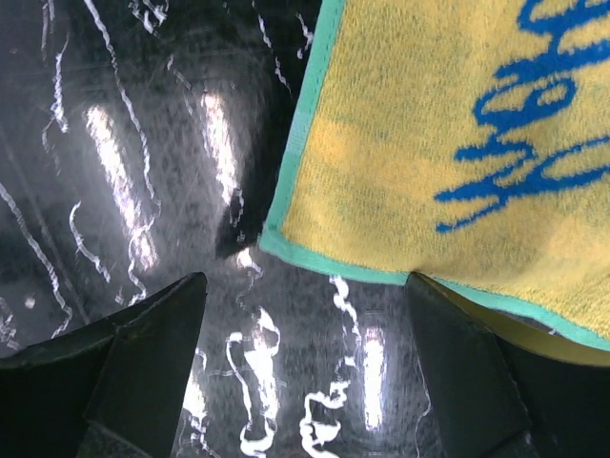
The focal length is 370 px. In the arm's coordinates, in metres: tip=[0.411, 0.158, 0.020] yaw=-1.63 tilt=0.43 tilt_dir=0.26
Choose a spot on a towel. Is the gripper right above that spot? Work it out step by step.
Towel: at (448, 155)
Spot straight below the gripper: (307, 271)
Offset right in the image ≈ 0.049 m
Offset up in the image ≈ 0.051 m
Image right, in the arm's axes = (cos(yaw), sin(yaw)) = (cos(-1.63), sin(-1.63)) = (-0.059, -0.998)
Image up, in the arm's axes = (-sin(yaw), cos(yaw)) = (0.998, -0.059)
Move = offset right × image right + offset up × image up = 0.049 × (-0.059, -0.998) + 0.051 × (0.998, -0.059) = (0.048, -0.052) m
New position = tip + move = (0.411, 0.158) + (0.048, -0.052) = (0.459, 0.106) m
Distance to move = √(0.048² + (-0.052)²) = 0.071 m
Lined up (within 0.02 m)? 0.071 ≥ 0.02, so no
